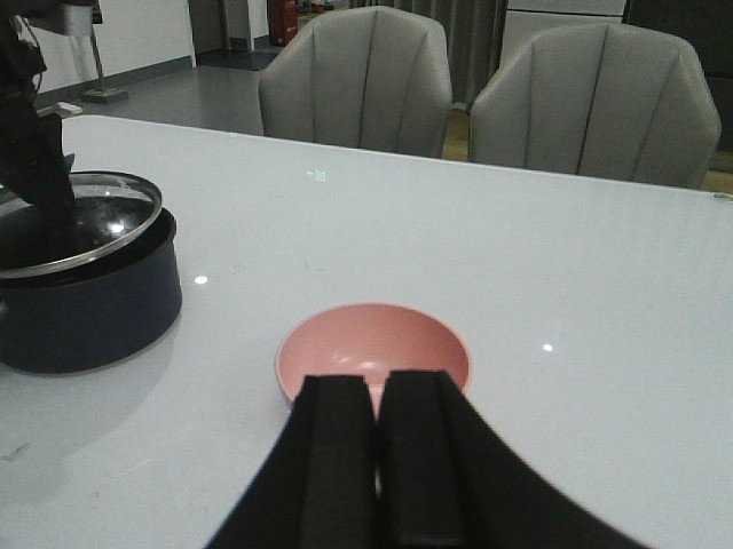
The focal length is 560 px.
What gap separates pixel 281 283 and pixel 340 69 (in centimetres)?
94.6

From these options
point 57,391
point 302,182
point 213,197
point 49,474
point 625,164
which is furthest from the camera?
point 625,164

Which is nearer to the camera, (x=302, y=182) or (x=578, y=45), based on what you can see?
(x=302, y=182)

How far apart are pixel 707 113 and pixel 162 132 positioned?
0.995 meters

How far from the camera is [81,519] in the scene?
0.340 meters

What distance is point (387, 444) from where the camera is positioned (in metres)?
0.093

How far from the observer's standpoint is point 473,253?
2.104ft

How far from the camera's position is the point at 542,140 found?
4.070 feet

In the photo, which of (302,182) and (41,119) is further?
(302,182)

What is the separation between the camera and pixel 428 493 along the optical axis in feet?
0.267

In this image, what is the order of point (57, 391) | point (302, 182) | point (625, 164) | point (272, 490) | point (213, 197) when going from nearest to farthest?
point (272, 490) < point (57, 391) < point (213, 197) < point (302, 182) < point (625, 164)

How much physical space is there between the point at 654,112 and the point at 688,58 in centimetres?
11.4

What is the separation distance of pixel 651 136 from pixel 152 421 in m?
1.092

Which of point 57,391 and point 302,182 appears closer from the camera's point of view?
point 57,391

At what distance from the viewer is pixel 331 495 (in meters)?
0.078

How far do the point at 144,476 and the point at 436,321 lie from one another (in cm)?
22.6

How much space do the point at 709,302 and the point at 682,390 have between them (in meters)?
0.154

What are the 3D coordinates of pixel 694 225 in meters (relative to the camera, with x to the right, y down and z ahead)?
(0.413, -0.044, 0.709)

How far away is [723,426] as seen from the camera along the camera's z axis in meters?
0.417

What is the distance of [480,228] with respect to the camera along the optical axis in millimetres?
698

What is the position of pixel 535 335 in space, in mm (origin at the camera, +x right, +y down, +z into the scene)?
(155, 67, 507)

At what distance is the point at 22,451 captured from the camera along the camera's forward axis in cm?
38.5

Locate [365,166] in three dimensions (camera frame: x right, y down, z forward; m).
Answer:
(0.004, -0.149, 0.881)
